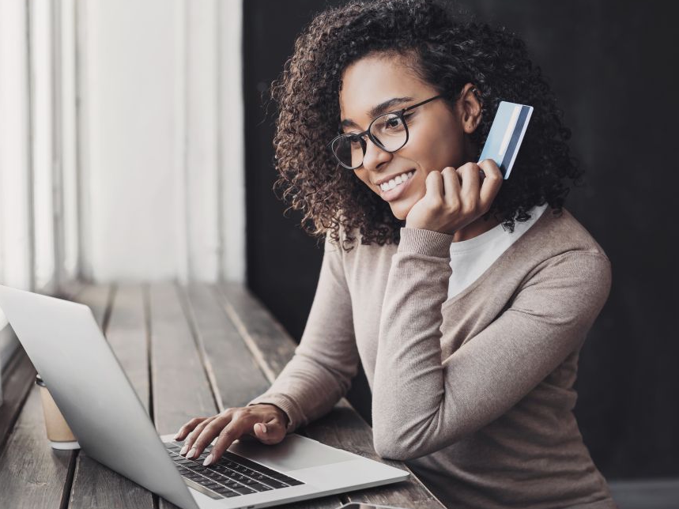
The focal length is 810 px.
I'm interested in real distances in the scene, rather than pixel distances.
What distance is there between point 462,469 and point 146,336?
3.68 feet

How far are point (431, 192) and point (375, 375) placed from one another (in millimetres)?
297

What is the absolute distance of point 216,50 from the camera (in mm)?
3215

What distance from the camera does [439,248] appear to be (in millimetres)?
1226

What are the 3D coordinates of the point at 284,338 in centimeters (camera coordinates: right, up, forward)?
(-15, -23, 221)

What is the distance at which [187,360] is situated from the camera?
1.91 m

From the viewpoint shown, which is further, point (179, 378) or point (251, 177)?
point (251, 177)

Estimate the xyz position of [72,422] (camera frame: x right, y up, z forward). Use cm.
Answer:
(-37, -23, 113)

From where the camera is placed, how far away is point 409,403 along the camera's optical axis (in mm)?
1170

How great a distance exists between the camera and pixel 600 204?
3.50 metres

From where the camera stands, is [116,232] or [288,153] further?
[116,232]

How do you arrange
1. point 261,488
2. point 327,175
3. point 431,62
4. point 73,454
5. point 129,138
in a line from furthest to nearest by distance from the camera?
point 129,138 → point 327,175 → point 431,62 → point 73,454 → point 261,488

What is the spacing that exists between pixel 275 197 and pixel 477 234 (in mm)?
1894

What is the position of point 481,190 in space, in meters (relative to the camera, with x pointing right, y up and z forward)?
(0.22, 0.10, 1.27)

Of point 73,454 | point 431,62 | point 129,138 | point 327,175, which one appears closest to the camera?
point 73,454

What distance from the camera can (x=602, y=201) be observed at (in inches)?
138

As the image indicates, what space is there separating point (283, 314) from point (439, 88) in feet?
6.77

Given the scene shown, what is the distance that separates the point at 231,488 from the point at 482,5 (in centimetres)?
283

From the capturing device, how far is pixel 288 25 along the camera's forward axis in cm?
320

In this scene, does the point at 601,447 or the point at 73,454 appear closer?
the point at 73,454

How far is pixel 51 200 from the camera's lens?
2806mm

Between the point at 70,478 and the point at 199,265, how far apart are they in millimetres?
2244

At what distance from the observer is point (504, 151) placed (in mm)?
1313
